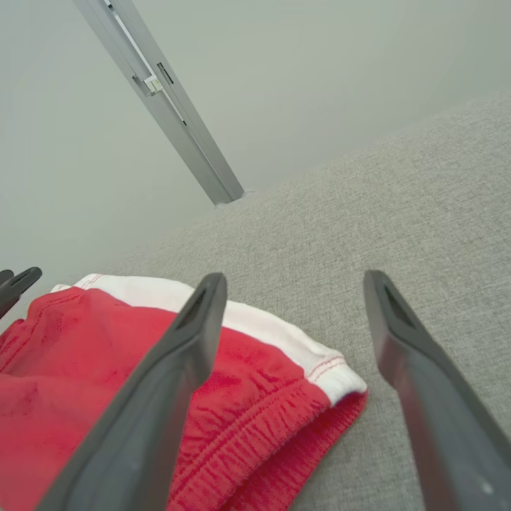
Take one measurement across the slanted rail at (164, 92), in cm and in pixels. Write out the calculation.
True span ~ 7.5 cm
Opposite edges: (145, 106), (181, 82)
Span in the image = sqrt((181 - 145)**2 + (106 - 82)**2) = 43 px
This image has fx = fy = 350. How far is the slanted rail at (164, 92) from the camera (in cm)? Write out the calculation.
Depth = focal length * true span / span in the image = 350 * 7.5 / 43 = 61.0 cm
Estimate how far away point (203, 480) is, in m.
0.12
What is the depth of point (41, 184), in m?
0.69
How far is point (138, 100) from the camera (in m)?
0.59
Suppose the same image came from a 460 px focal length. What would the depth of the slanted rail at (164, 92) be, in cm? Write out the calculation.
Depth = focal length * true span / span in the image = 460 * 7.5 / 43 = 80.2 cm
